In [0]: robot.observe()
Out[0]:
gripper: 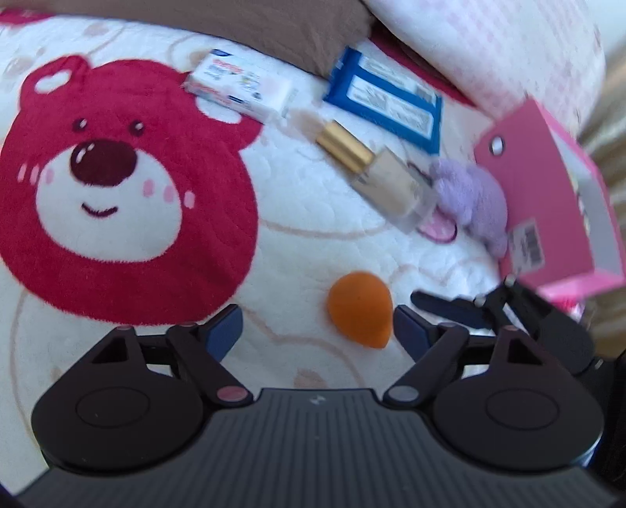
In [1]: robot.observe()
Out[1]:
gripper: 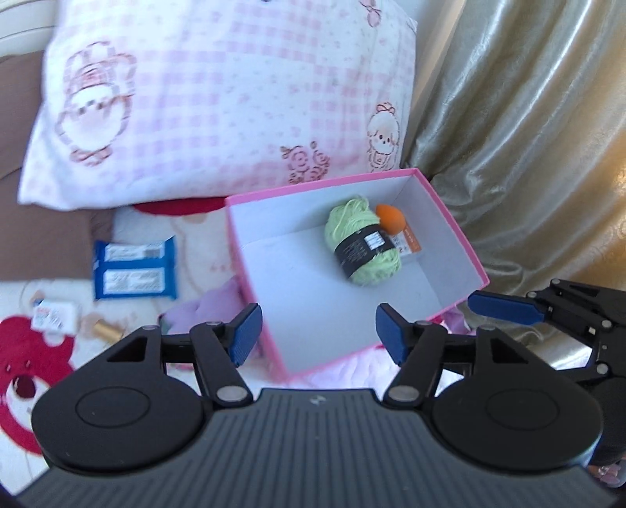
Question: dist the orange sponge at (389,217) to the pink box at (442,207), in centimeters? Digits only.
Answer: 7.8

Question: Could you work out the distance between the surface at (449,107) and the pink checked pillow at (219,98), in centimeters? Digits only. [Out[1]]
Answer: 50.7

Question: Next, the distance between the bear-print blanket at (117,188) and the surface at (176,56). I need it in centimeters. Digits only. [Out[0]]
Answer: 13.6

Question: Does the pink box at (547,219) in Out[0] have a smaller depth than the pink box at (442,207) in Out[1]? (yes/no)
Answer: yes

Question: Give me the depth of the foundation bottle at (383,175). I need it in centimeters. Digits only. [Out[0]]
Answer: 21.4

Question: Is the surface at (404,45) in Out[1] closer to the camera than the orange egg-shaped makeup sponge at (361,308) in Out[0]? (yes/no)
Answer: no

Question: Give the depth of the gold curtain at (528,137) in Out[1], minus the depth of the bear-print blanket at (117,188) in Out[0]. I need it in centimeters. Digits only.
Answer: 32.2

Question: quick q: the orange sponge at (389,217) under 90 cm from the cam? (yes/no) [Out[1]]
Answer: yes

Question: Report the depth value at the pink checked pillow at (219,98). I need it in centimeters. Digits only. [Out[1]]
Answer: 33.8

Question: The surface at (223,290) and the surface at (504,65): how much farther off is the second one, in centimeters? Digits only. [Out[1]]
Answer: 13.0

